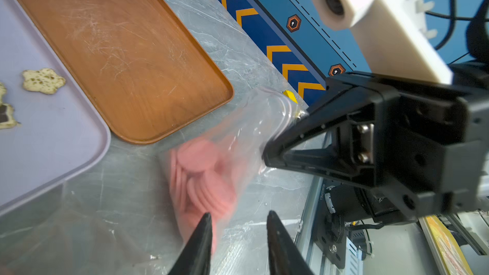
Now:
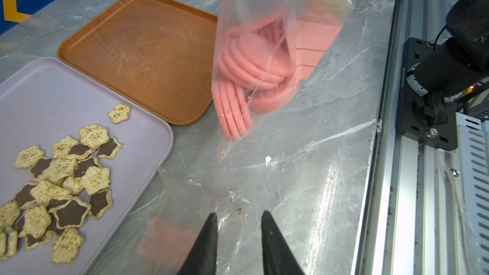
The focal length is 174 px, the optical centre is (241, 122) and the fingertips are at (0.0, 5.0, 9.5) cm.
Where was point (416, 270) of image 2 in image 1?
out of view
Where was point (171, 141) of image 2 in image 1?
[102, 154]
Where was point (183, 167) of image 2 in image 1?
[98, 196]
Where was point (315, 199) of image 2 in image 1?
out of view
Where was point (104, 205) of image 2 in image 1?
out of view
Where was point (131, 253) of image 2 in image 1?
out of view
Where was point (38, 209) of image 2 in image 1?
out of view
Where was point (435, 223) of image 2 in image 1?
out of view
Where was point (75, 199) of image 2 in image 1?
out of view
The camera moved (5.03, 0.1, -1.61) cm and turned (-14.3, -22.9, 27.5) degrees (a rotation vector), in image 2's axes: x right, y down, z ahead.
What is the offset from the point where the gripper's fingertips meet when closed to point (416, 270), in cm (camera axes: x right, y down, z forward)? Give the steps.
Match in image 1: out of view, so can't triangulate
Estimated depth ≈ 18.4 cm
Right of the camera ≈ 18.6 cm
Down from the camera ≈ 14.7 cm
From the fingertips = (right, down, depth) - fingertips = (18.6, 14.7, 18.4) - (0.0, 5.0, 9.5) = (18.6, 9.7, 8.9) cm
Between the fingers? no
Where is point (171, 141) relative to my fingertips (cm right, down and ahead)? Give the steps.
Match in image 1: (102, 154)
Lens distortion: small
Without the rotation = (102, 154) rotated by (14.3, 22.9, -27.5) degrees = (207, 143)
Parallax in x = 207 - 171 = 36 px
Pixels from centre = 207 - 241 = -34 px
Depth = (focal length * move right - pixels from centre * move ahead) / parallax = (174 * 5.03 - (-34) * (-1.61)) / 36 = (875.22 - 54.74) / 36 = 820.48 / 36 = 22.8 cm
Right of the camera ≈ -9.1 cm
Down from the camera ≈ 2.3 cm
From the fingertips = (right, down, depth) - fingertips = (-9.1, 2.3, 22.8) - (0.0, 5.0, 9.5) = (-9.1, -2.7, 13.3) cm
Between the fingers? no
